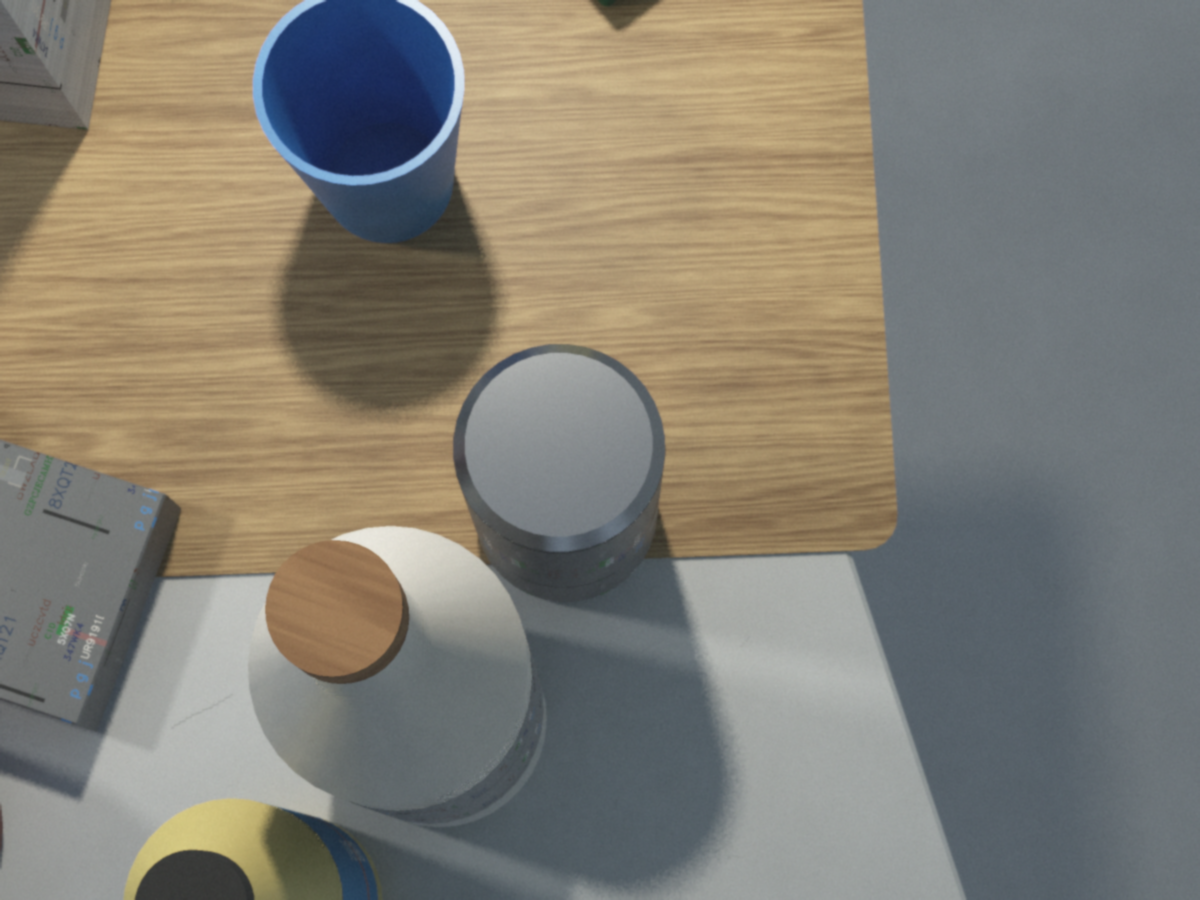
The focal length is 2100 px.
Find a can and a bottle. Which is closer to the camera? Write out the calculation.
Can: at (561, 470), depth ≈ 64.5 cm
Bottle: at (398, 677), depth ≈ 49.6 cm
Compare the depths: 49.6 < 64.5
Closer: bottle
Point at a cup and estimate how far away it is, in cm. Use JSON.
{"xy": [365, 110], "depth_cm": 78.1}
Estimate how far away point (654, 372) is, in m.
0.777
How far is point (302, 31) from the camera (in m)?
0.713
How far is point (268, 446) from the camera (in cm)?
77.1
